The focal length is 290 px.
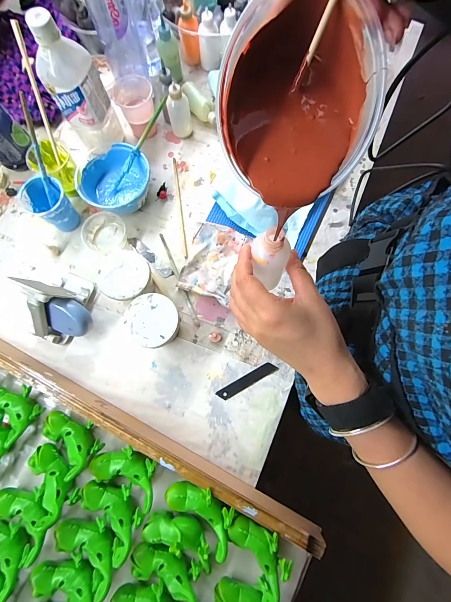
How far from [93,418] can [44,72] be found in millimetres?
463

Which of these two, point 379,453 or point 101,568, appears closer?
point 379,453

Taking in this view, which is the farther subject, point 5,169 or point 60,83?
point 5,169

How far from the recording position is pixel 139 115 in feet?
1.60

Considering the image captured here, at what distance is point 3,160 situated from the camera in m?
0.49

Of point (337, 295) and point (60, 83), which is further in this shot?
point (60, 83)

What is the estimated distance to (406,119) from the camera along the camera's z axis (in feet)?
1.30

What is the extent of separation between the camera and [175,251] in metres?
0.48

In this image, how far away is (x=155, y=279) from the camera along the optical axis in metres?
0.47

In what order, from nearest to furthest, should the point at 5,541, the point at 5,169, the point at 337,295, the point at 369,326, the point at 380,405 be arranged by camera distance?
the point at 380,405, the point at 369,326, the point at 337,295, the point at 5,541, the point at 5,169

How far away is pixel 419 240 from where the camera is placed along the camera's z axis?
198 mm

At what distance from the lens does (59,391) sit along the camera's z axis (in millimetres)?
389

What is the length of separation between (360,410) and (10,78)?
2.600 feet

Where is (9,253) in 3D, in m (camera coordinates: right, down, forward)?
(-0.367, -0.080, 0.487)

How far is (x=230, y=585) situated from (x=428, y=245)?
442 millimetres

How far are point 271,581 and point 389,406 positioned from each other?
28.3cm

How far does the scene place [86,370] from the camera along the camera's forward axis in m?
0.44

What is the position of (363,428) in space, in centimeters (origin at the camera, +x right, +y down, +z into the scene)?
(11.5, 10.5, 23.7)

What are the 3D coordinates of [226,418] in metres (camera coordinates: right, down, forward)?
(0.001, 0.173, 0.425)

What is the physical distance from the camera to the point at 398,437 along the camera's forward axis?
238 millimetres

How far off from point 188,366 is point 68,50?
1.502ft

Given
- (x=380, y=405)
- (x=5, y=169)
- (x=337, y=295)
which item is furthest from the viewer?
(x=5, y=169)
